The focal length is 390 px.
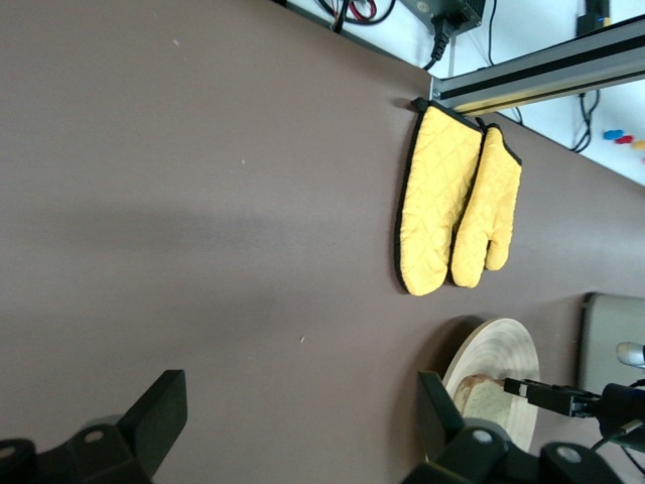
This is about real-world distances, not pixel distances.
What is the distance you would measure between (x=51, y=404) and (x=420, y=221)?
1.289 feet

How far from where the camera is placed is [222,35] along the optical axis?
0.324 meters

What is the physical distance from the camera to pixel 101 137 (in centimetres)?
27.6

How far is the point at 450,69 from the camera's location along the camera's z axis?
20.56 inches

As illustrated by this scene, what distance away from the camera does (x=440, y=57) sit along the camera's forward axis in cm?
48.7

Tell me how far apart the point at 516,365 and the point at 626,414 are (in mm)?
185

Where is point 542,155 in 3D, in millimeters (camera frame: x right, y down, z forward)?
(393, -164, 702)

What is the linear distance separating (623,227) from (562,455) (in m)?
1.168

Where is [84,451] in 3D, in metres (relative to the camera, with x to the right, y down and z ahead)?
(-0.061, 0.052, 0.098)

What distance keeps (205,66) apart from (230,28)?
0.138ft

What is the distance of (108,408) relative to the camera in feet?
0.942

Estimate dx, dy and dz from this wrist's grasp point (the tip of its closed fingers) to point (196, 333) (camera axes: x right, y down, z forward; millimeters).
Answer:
(-98, 10, 161)

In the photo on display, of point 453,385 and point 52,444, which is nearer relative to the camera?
point 52,444

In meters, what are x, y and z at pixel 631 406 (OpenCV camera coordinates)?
(0.353, 0.185, 0.448)

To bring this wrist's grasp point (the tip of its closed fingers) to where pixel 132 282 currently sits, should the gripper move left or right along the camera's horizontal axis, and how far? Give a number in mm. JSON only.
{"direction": "left", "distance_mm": 135}

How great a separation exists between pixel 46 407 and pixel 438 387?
0.271m

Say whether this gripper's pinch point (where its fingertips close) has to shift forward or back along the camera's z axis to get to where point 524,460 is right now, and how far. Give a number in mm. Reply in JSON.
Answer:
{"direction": "back", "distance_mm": 62}

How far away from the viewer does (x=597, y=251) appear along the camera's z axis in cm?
90.1

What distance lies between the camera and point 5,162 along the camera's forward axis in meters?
0.244

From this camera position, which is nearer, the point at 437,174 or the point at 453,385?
the point at 437,174

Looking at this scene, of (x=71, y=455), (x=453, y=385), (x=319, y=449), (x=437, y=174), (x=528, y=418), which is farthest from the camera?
(x=528, y=418)

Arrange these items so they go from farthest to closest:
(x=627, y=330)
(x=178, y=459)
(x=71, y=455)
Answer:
1. (x=627, y=330)
2. (x=178, y=459)
3. (x=71, y=455)

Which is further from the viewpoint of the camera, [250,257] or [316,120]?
[316,120]

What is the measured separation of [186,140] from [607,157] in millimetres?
982

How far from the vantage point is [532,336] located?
717 millimetres

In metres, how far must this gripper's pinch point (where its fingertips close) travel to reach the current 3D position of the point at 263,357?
0.213

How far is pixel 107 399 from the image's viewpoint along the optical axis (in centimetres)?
28.6
